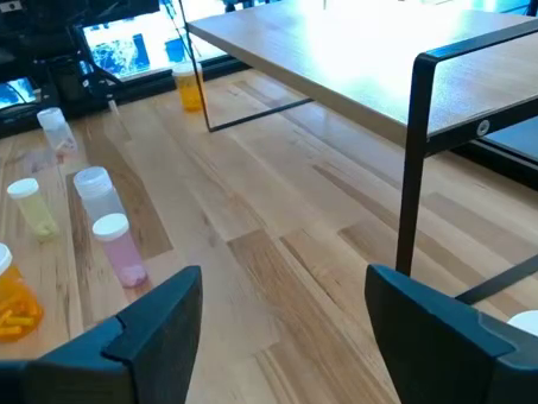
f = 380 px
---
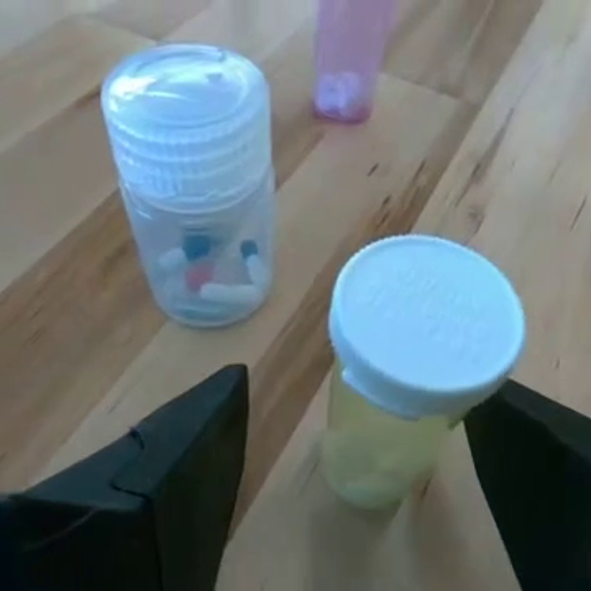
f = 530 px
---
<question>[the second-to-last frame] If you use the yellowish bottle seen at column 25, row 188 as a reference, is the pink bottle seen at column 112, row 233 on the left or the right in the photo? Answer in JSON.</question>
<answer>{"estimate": "right"}</answer>
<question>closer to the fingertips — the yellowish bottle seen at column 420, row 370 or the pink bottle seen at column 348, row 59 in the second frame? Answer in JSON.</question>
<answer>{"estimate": "yellowish bottle"}</answer>
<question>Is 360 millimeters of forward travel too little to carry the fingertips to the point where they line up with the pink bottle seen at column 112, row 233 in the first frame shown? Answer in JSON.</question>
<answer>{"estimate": false}</answer>
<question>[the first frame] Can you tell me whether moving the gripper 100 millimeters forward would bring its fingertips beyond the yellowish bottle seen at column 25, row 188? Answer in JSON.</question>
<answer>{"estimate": false}</answer>
